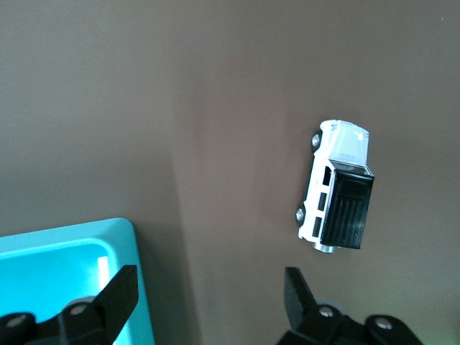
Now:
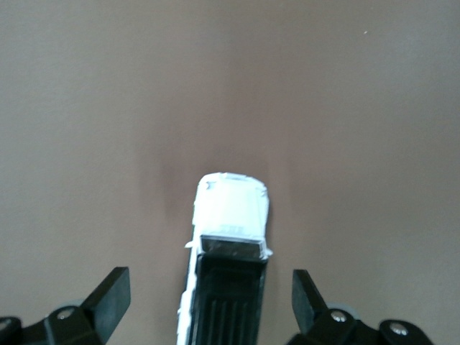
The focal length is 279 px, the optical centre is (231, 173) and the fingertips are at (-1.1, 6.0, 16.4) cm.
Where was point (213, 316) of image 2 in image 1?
[340, 207]
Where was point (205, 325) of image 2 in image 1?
[335, 212]
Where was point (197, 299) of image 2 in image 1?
[332, 196]
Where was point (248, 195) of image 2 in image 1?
[357, 135]
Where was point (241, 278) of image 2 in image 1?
[359, 186]
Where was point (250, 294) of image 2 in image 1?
[363, 197]
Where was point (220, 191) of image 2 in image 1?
[340, 131]
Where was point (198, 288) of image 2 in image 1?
[333, 190]
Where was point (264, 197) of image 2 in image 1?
[367, 138]
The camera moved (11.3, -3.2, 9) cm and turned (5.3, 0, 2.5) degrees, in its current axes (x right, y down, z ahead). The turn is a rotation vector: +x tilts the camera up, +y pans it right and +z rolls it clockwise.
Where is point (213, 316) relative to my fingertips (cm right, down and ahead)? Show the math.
In image 1: (340, 207)
Lens distortion: small
Without the rotation = (340, 207) rotated by (-5.3, 0, -2.5) degrees = (344, 229)
Disparity in x = 344 − 213 = 131 px
Pixels from centre = 344 − 231 = 113 px
Depth = (focal length × move right − pixels from centre × move ahead) / disparity = (279 × 11.3 − 113 × 9) / 131 = (3152.7 − 1017) / 131 = 2135.7 / 131 = 16.3 cm
Right of the camera = (x − centre x) × depth / focal length = (213 − 231) × 16.3 / 279 = -1.1 cm
Down from the camera = (y − centre y) × depth / focal length = (316 − 173) × 16.3 / 279 = 8.4 cm
Offset = (right, down, depth) − fingertips = (-1.1, 8.4, 16.3) − (-1.1, 6.0, 16.4) = (0.0, 2.4, -0.1) cm
Between the fingers? no
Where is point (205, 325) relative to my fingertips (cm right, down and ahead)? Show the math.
In image 1: (335, 212)
Lens distortion: small
Without the rotation = (335, 212) rotated by (-5.3, 0, -2.5) degrees = (339, 234)
Disparity in x = 339 − 205 = 134 px
Pixels from centre = 339 − 231 = 108 px
Depth = (focal length × move right − pixels from centre × move ahead) / disparity = (279 × 11.3 − 108 × 9) / 134 = (3152.7 − 972) / 134 = 2180.7 / 134 = 16.3 cm
Right of the camera = (x − centre x) × depth / focal length = (205 − 231) × 16.3 / 279 = -1.5 cm
Down from the camera = (y − centre y) × depth / focal length = (325 − 173) × 16.3 / 279 = 8.9 cm
Offset = (right, down, depth) − fingertips = (-1.5, 8.9, 16.3) − (-1.1, 6.0, 16.4) = (-0.4, 2.9, -0.1) cm
Between the fingers? no
